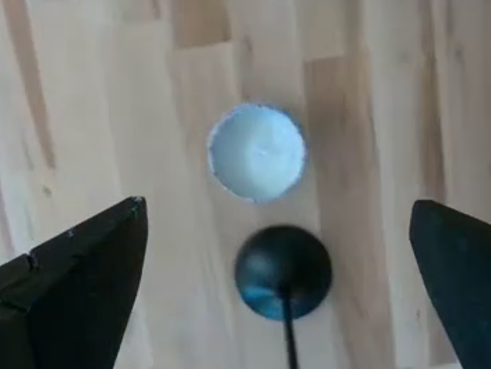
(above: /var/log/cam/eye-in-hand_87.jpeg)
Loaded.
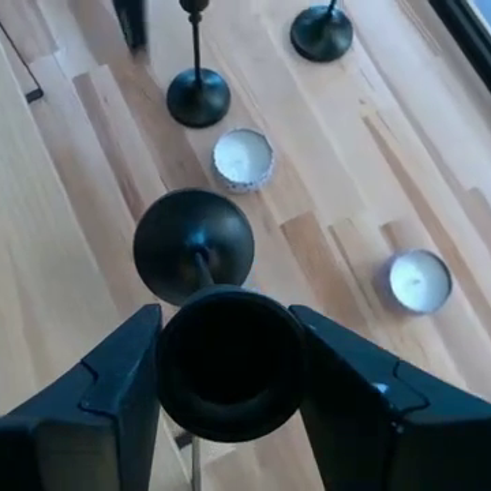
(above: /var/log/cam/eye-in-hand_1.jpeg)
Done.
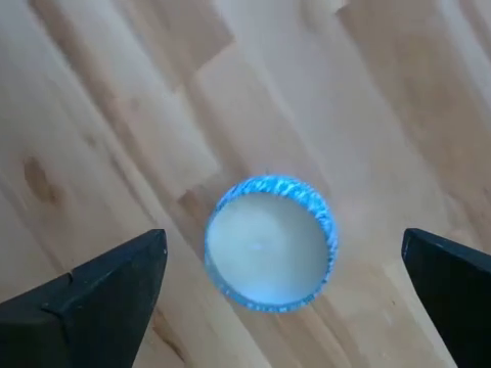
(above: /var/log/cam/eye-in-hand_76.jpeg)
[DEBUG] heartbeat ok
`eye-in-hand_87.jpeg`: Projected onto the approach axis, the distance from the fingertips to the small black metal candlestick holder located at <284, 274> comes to 162 mm.
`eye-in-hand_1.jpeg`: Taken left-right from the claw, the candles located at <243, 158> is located 42 mm to the right.
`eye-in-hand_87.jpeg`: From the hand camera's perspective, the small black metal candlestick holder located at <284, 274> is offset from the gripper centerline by 129 mm down.
